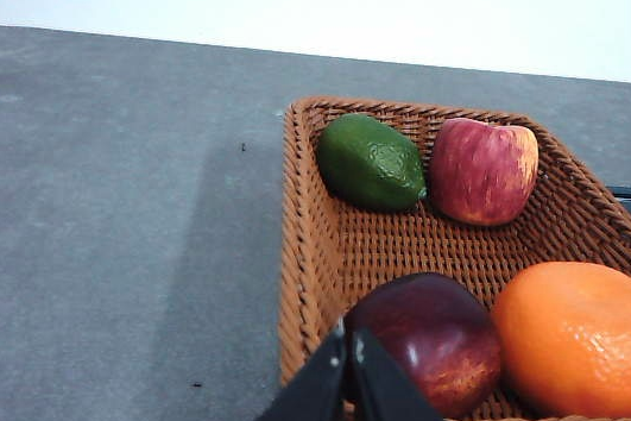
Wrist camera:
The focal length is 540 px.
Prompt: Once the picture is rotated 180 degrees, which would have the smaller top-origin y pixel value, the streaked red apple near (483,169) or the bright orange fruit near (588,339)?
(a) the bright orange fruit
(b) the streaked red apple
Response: a

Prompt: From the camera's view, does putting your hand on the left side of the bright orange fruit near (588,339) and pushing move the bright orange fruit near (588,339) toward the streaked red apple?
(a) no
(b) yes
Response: a

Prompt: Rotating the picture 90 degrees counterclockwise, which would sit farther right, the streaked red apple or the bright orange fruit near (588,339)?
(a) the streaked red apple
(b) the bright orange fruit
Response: b

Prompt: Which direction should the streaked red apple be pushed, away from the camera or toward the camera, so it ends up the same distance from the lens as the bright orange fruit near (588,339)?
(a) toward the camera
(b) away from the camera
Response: a

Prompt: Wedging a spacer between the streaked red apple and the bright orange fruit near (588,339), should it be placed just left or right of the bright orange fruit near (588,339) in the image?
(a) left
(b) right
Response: a

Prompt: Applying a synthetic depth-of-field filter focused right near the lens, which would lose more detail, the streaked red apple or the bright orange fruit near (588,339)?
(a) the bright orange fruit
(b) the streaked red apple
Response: b

